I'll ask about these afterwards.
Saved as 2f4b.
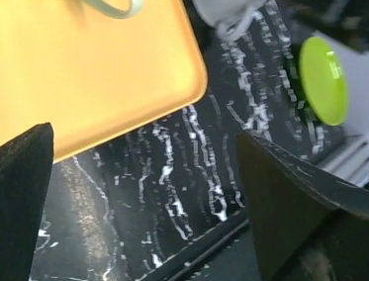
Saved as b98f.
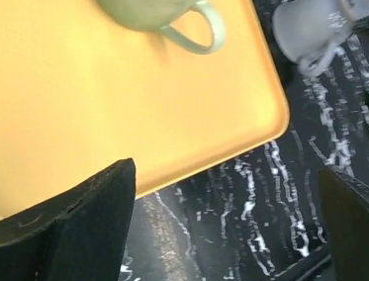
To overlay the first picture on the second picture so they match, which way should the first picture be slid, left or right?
right
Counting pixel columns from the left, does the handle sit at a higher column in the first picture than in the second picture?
no
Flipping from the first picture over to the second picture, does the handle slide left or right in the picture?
right
